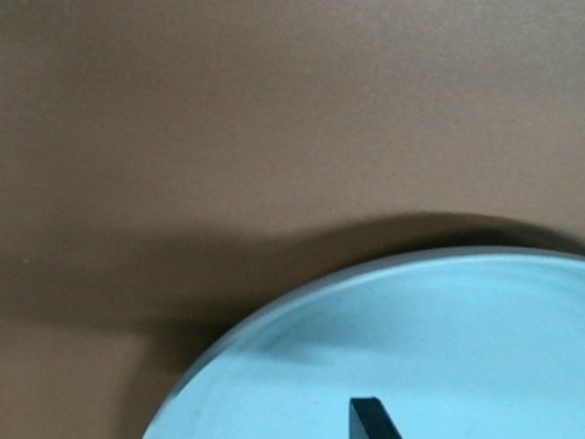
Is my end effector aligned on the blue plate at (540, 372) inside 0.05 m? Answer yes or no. No
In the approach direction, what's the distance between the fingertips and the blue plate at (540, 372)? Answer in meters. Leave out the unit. 0.018
